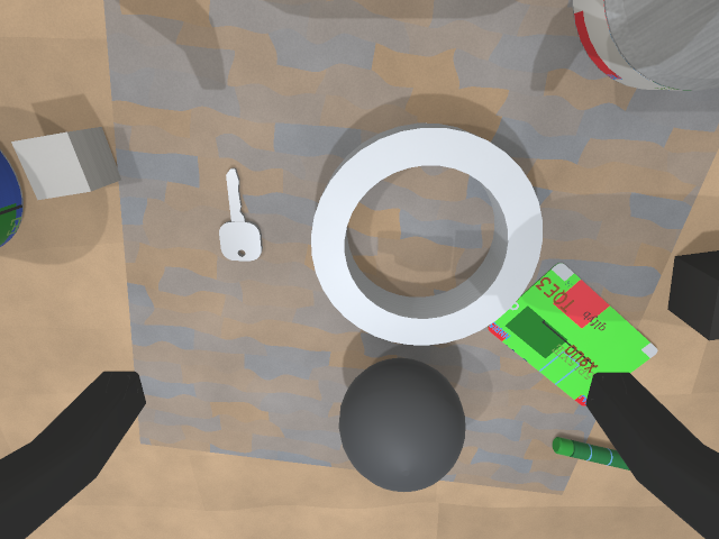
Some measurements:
less depth (the surface at <635, 9> vs the key at <238, 227>) = The surface at <635, 9>
3D dist the ball at <402, 425> to the block at <67, 163> = 18.9 centimetres
camera-to-pen at <588, 453> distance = 26.8 centimetres
